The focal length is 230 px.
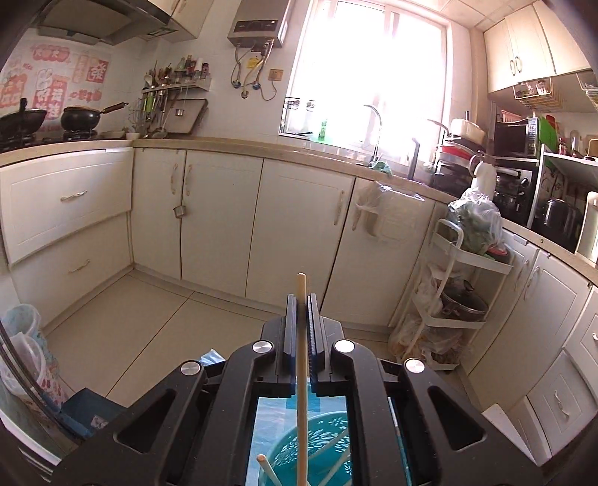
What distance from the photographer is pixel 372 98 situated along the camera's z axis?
1.21 meters

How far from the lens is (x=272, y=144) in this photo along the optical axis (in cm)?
132.6

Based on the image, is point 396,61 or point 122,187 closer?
point 122,187

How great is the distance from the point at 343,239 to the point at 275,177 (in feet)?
1.22

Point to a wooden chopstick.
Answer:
(301, 359)

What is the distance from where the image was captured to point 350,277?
3.204 ft

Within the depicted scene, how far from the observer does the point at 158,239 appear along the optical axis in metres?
1.03

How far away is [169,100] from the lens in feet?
3.81

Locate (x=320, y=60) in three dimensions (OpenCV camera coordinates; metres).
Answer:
(0.155, -1.197, 1.152)

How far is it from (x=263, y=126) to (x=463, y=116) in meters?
1.38

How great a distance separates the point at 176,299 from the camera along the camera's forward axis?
1043mm

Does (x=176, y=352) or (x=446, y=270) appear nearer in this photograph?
(x=446, y=270)

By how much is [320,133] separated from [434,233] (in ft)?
3.04

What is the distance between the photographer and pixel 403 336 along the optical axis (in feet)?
2.75

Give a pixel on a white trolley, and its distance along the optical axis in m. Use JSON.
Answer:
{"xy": [474, 259], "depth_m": 0.623}

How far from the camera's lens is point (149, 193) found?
950 mm

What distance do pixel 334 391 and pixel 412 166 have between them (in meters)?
1.39

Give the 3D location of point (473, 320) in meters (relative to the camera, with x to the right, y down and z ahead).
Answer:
(0.728, 0.319, 0.701)

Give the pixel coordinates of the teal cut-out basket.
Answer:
[321,449]
